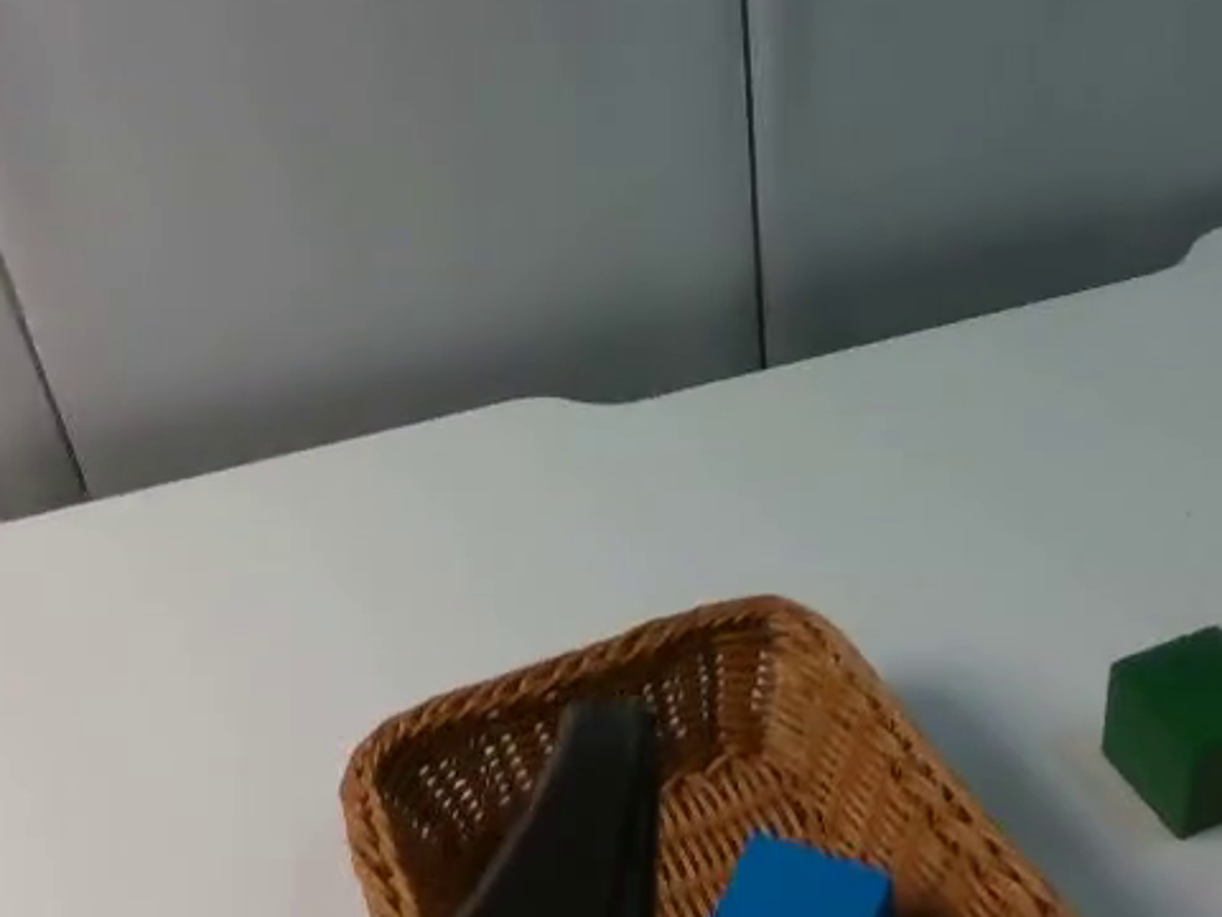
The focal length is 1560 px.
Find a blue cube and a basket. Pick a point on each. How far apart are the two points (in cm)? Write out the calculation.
Blue cube: pixel (795, 890), depth ≈ 50.5 cm
Basket: pixel (787, 742), depth ≈ 61.7 cm
Offset across the image ≈ 2.2 cm
Depth offset = 61.7 - 50.5 = 11.2 cm
Straight-line distance = √(offset across the image² + depth offset²) = √(2.2² + 11.2²) = 11.4 cm
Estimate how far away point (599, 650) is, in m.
0.60
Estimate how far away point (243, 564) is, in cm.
76.8
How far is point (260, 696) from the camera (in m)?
0.69
